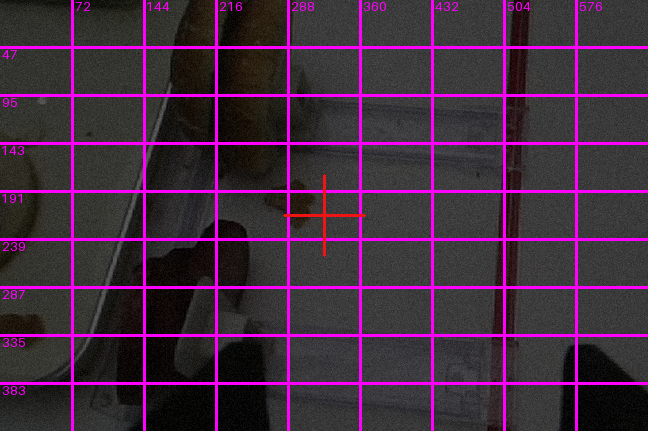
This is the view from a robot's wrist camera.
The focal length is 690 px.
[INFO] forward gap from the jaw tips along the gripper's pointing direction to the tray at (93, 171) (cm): 25
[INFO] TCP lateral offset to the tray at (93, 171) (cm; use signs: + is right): -17
